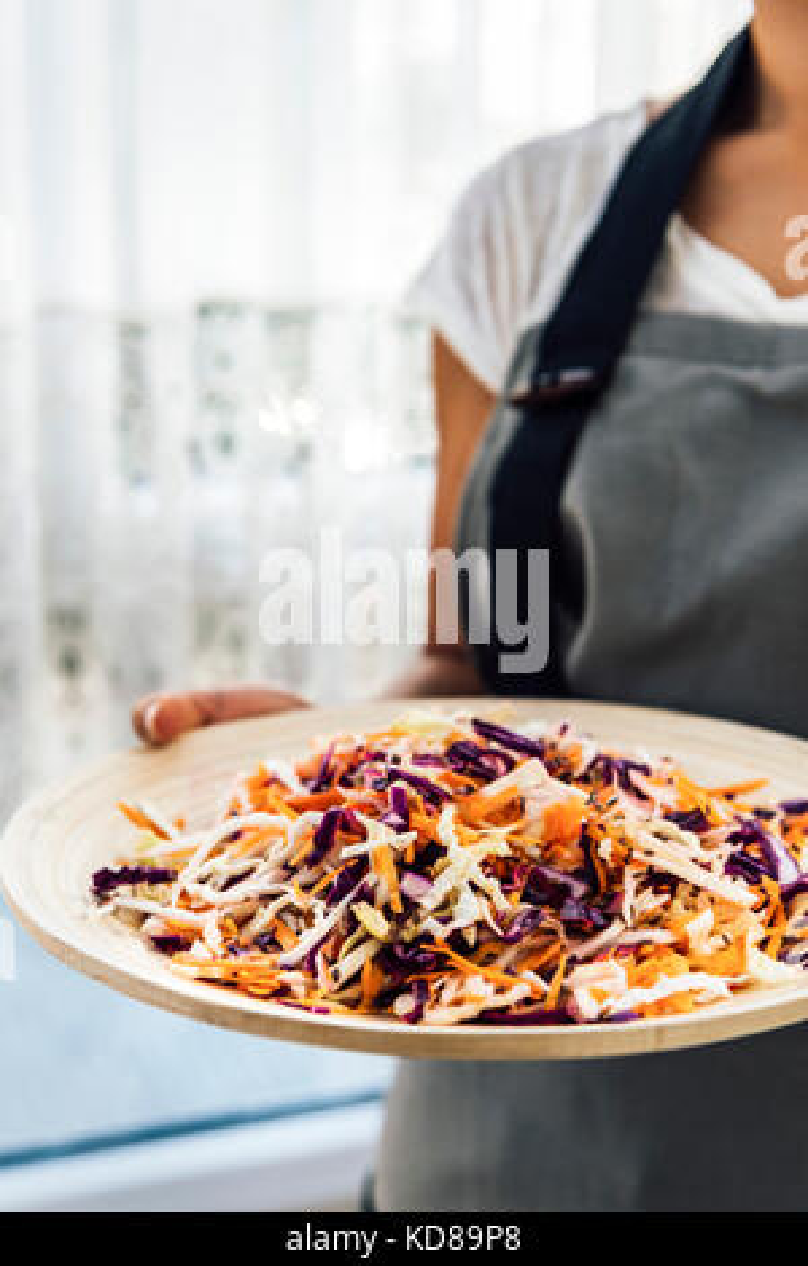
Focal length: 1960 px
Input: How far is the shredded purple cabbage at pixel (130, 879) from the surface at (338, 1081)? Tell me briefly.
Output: Roughly 0.72 m.
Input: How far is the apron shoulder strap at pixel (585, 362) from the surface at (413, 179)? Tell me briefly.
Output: Roughly 0.50 m.
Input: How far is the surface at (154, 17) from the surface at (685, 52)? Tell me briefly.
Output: Roughly 0.47 m.
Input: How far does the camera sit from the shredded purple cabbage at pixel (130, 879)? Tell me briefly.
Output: 0.90 m from the camera.
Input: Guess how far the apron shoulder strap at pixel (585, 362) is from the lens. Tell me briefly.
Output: I'd say 1.11 m.
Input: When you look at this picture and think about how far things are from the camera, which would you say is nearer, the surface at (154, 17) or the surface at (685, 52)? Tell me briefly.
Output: Going with the surface at (154, 17).
